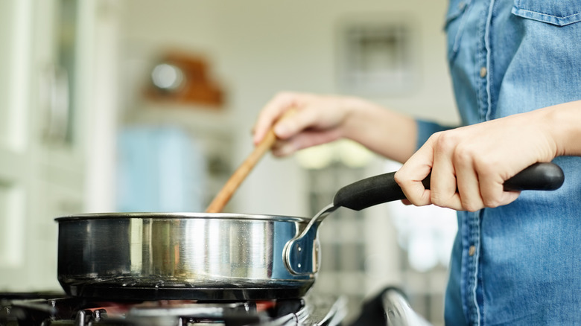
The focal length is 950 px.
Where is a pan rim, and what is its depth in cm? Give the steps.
Pixel: (179, 216)
Edges: (54, 219), (309, 219)
Apparent size = 309 - 54 = 255 px
Physical size ~ 21.6 cm
Depth = focal length * physical size / apparent size = 950 * 21.6 / 255 = 80.5 cm
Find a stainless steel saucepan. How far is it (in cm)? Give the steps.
Pixel: (216, 249)
Edges: (59, 275), (559, 186)
Apparent size = sqrt((559 - 59)**2 + (275 - 186)**2) = 508 px
Physical size ~ 43.3 cm
Depth = focal length * physical size / apparent size = 950 * 43.3 / 508 = 81.0 cm
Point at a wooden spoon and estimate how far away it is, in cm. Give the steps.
Pixel: (244, 170)
Edges: (210, 212), (292, 109)
Apparent size = sqrt((292 - 210)**2 + (212 - 109)**2) = 132 px
Physical size ~ 14.5 cm
Depth = focal length * physical size / apparent size = 950 * 14.5 / 132 = 104.4 cm
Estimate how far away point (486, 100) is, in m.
0.92
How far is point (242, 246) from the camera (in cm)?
80.6
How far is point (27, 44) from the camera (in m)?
1.55
